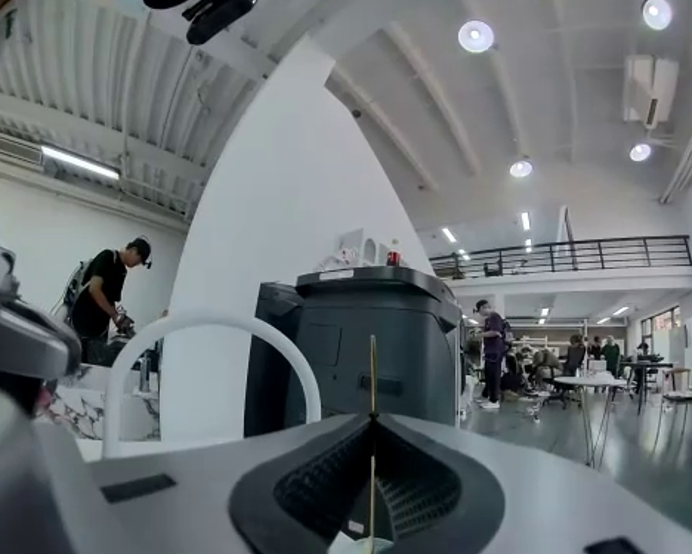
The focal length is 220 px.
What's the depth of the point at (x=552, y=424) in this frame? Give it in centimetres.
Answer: roughly 152.9 centimetres
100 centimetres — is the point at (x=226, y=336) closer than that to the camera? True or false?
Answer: true
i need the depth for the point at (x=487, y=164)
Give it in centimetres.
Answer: roughly 464.3 centimetres
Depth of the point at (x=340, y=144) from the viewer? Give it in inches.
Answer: roughly 91.1 inches
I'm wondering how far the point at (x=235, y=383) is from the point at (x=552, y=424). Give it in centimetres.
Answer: roughly 307.6 centimetres
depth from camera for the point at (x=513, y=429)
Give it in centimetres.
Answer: roughly 161.9 centimetres
